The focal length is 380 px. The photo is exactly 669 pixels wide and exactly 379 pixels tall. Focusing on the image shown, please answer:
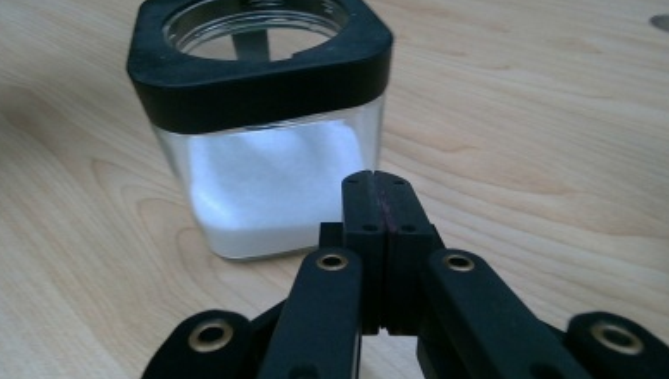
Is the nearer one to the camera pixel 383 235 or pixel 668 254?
pixel 383 235

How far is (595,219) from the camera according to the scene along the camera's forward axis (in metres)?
0.160

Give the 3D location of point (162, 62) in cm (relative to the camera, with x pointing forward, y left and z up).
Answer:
(9.5, 4.3, 3.2)

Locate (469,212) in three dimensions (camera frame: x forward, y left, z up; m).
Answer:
(0.164, -0.060, -0.010)

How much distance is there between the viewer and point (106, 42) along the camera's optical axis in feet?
0.965

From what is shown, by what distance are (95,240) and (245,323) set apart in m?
0.129

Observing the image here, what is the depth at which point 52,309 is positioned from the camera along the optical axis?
0.448ft

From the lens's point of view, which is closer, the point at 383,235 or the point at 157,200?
the point at 383,235

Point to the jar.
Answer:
[269,138]

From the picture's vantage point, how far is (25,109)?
0.229m

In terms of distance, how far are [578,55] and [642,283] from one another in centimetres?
19.1

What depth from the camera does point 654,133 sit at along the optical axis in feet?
0.660

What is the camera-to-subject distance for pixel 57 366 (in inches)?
4.81

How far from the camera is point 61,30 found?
1.019 ft

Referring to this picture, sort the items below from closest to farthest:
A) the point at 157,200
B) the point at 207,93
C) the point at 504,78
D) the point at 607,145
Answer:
the point at 207,93 → the point at 157,200 → the point at 607,145 → the point at 504,78

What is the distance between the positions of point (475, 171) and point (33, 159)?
227 millimetres

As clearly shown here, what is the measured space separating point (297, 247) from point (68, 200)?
0.379ft

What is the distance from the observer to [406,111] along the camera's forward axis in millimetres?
220
